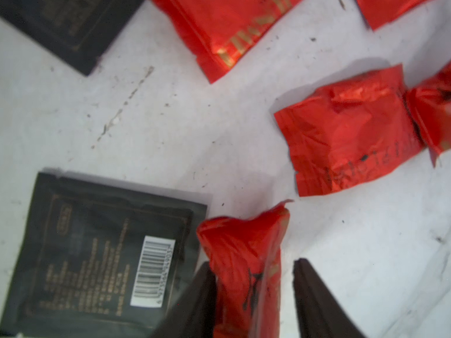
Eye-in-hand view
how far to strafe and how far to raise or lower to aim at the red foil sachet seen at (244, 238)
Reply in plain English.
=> I'd say 0.004 meters to the left and 0.025 meters up.
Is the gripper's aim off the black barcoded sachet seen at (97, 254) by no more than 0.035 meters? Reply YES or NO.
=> NO
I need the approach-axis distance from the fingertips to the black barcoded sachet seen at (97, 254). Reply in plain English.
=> About 0.010 meters along the axis.
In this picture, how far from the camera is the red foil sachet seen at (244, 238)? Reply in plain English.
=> 0.080 meters, roughly.
